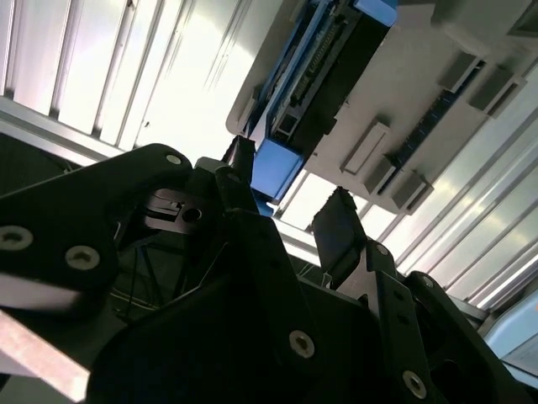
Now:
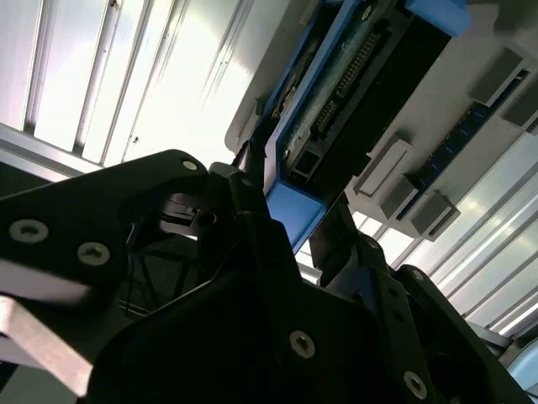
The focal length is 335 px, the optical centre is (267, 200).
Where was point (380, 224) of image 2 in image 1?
[365, 201]
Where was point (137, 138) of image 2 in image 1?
[148, 123]
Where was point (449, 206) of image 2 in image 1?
[423, 183]
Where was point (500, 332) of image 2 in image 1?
[478, 305]
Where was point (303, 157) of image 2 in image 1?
[285, 119]
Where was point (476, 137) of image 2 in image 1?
[446, 121]
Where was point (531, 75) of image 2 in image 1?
[489, 65]
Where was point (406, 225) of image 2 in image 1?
[388, 202]
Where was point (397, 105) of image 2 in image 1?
[353, 78]
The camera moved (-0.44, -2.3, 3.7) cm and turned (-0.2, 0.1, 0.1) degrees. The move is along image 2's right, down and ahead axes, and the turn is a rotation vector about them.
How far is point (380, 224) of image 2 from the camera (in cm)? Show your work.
Same point in image 1: (365, 201)
Lens distortion: small
Corrected for the turn = (365, 201) rotated by (0.2, -0.1, -0.1) degrees = (364, 200)
Shift in y = 200 - 224 = -24 px
Pixels from centre = 200 - 200 = 0 px
Depth = (focal length * move down - pixels from centre * move ahead) / shift = (335 * (-2.3) - 0 * 3.7) / (-24) = (-770.5 - 0) / (-24) = -770.5 / (-24) = 32.1 cm
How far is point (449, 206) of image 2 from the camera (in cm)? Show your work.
Same point in image 1: (423, 183)
Lens distortion: small
Corrected for the turn = (423, 183) rotated by (0.2, -0.1, -0.1) degrees = (422, 182)
Shift in x = 422 - 449 = -27 px
Pixels from centre = 422 - 267 = 155 px
Depth = (focal length * move right - pixels from centre * move ahead) / shift = (335 * (-0.44) - 155 * 3.7) / (-27) = (-147.4 - 573.5) / (-27) = -720.9 / (-27) = 26.7 cm
